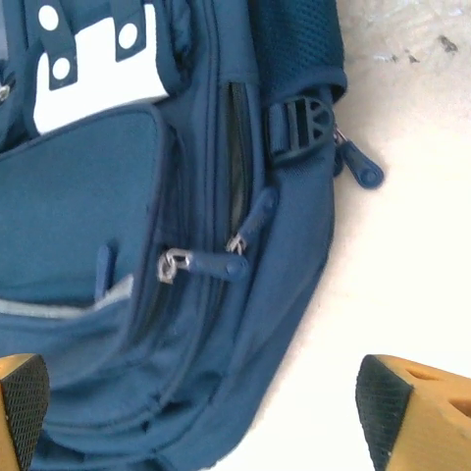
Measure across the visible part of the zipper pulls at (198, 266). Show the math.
Physical span ≈ 4.2 cm
Opposite edges: (157, 266), (247, 266)
Span in pixels = 247 - 157 = 90 px
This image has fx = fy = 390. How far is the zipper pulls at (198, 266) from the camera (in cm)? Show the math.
Distance = focal length * physical span / span in pixels = 390 * 4.2 / 90 = 18.2 cm
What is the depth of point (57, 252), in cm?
23.5
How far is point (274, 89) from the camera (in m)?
0.198
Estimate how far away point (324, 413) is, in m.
0.225
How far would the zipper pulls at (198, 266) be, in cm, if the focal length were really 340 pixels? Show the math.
Distance = focal length * physical span / span in pixels = 340 * 4.2 / 90 = 15.9 cm
